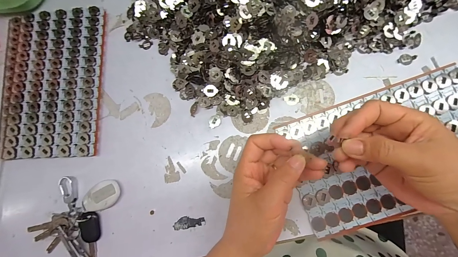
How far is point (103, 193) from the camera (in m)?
0.298
